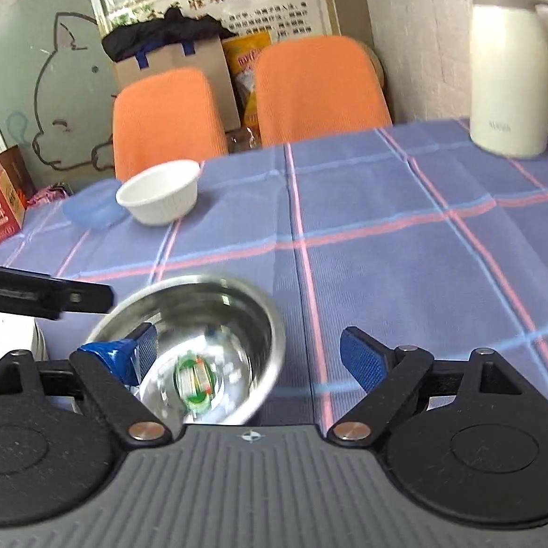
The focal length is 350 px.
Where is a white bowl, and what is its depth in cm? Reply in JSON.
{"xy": [168, 199], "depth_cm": 40.0}
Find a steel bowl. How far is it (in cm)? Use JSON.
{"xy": [218, 320], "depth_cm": 24.3}
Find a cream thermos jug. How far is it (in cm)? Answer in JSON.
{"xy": [510, 59], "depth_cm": 31.1}
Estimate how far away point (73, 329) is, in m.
0.306
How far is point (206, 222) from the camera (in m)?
0.415
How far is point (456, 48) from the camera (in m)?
0.609
